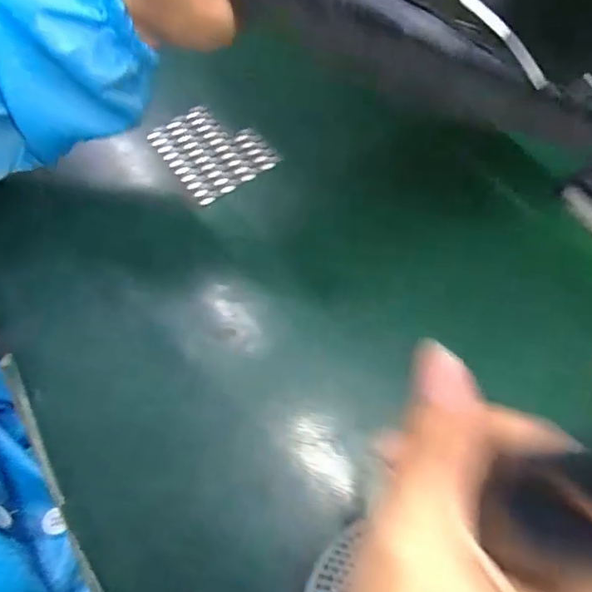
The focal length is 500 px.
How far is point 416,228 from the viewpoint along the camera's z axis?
0.42 metres

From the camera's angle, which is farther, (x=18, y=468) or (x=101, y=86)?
(x=18, y=468)

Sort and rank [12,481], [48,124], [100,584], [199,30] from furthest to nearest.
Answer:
[12,481] → [48,124] → [100,584] → [199,30]

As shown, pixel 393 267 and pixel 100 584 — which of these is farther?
pixel 393 267

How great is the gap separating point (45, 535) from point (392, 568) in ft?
1.16

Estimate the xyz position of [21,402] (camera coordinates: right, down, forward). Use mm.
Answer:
(-187, 72, 346)

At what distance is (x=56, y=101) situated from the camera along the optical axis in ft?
1.04

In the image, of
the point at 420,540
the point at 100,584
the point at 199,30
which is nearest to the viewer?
the point at 420,540

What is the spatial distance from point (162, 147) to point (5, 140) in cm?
12.2

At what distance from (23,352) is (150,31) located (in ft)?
0.77

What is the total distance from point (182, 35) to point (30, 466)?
0.33m

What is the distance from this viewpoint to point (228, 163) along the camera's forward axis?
42.2 centimetres

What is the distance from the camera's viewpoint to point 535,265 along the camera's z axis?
0.40 meters

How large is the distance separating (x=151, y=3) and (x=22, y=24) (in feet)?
0.26

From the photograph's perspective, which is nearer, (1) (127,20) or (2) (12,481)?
(1) (127,20)

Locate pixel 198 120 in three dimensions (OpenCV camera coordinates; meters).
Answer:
(-0.086, -0.155, 0.445)

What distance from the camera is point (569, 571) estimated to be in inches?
5.01

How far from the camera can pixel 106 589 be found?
0.969ft

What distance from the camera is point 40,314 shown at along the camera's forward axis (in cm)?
37.6

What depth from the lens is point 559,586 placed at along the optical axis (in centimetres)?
12.7

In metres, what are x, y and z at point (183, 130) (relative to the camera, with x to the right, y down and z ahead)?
(-0.099, -0.145, 0.441)

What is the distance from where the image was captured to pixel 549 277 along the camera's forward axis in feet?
1.29

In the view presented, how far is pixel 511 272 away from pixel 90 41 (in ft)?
1.10
